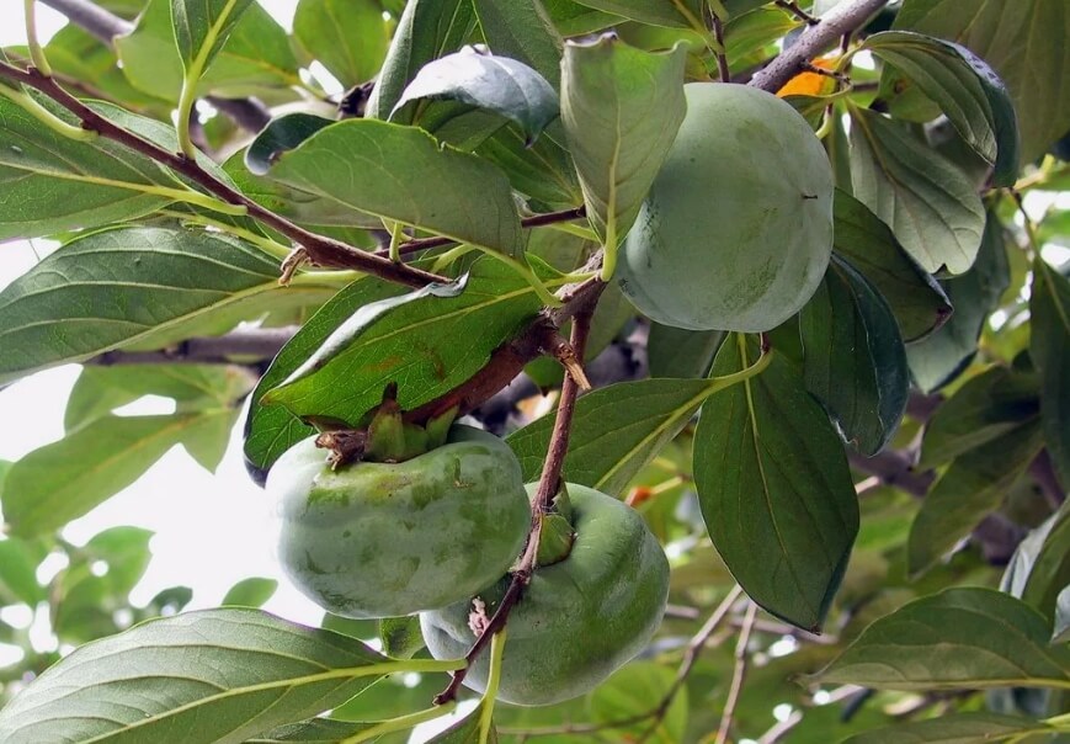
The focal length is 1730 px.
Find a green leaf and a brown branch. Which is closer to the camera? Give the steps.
Green leaf: at (776, 488), depth ~ 49.4 cm
Brown branch: at (538, 501), depth ~ 40.5 cm
Compare the depths: 40.5 < 49.4
Closer to the camera: brown branch
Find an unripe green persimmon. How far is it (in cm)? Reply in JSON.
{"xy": [400, 524], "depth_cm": 35.8}
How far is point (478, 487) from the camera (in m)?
0.364
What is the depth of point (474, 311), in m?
0.410
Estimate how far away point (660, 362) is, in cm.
59.4
